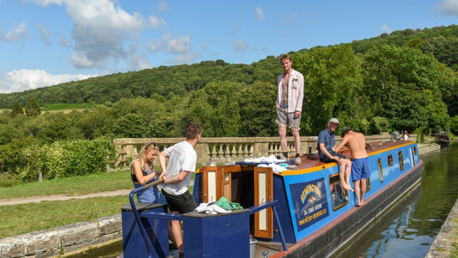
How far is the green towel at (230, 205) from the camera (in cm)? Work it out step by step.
Opposite edges: (219, 198), (242, 208)
Physical size ≈ 30.6 cm
Size in the image = √((242 - 219)² + (208 - 198)²) = 25 px
Focal length ≈ 440 px
Distance from the camera = focal length · physical size / size in the image = 440 · 30.6 / 25 = 538.6 cm
